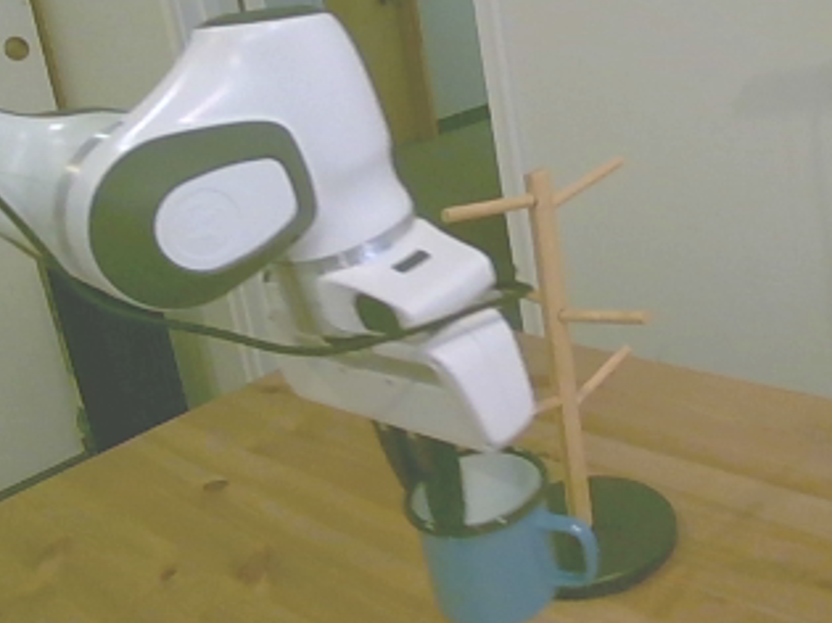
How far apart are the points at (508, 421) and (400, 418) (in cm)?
8.5
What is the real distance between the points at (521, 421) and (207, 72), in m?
0.244
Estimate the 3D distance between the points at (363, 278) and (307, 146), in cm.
7.9
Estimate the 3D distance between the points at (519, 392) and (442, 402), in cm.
4.4
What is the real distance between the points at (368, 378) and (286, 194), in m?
0.153
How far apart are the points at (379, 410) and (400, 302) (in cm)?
11.3
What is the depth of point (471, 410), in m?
0.557
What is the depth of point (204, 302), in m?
0.502
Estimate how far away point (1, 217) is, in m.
0.547
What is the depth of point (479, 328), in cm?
55.6
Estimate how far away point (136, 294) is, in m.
0.486
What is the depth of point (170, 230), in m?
0.477
